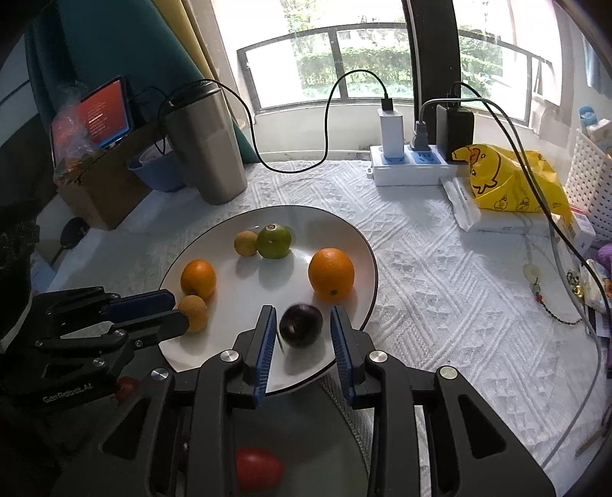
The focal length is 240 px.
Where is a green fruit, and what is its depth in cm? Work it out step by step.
Position in the image: (275, 237)
Endpoints: (256, 241), (291, 241)
Size in the image = 291 - 256 = 35 px
Actual size ~ 3.0 cm
Depth = focal length * actual size / size in the image = 240 * 3.0 / 35 = 20.6 cm
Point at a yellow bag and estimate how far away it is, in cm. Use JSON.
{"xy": [500, 187], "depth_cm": 14.9}
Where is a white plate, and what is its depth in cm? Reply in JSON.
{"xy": [249, 283], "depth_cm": 19.8}
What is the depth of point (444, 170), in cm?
23.3
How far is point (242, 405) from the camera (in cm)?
6.4
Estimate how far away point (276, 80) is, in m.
1.530
